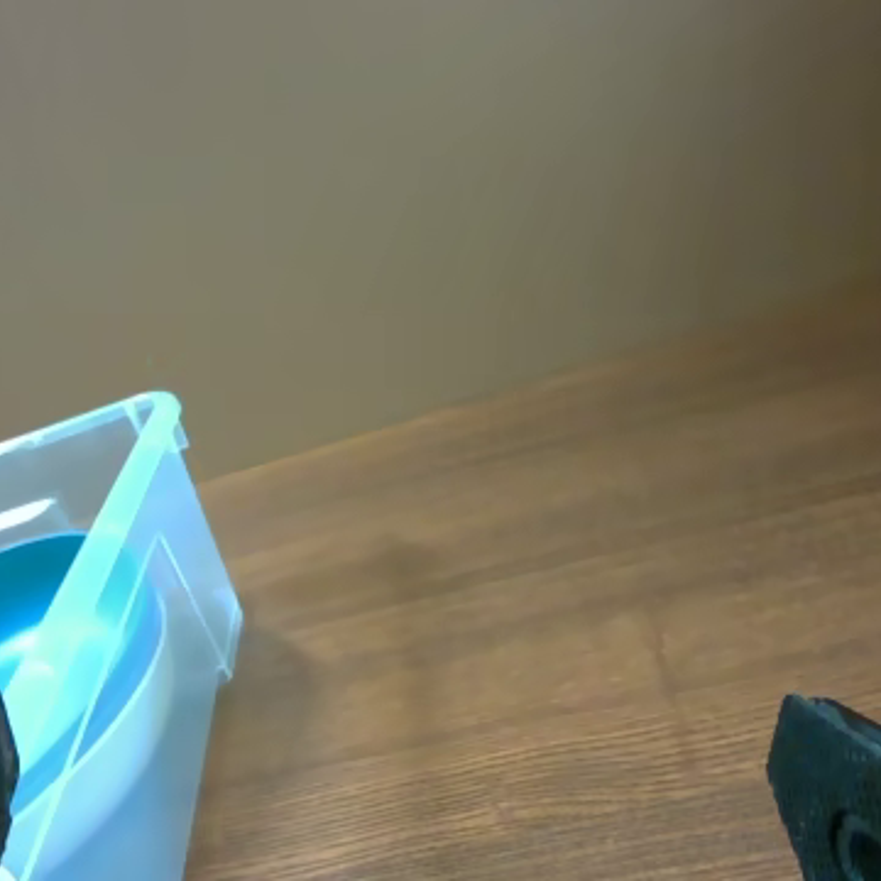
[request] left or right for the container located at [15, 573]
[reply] For the container located at [15, 573], it's left.
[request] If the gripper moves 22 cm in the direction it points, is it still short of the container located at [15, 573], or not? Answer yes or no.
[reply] Yes.
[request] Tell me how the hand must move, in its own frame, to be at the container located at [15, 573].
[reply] It's 22.2 cm to the left, 17.9 cm down and 29.3 cm forward.
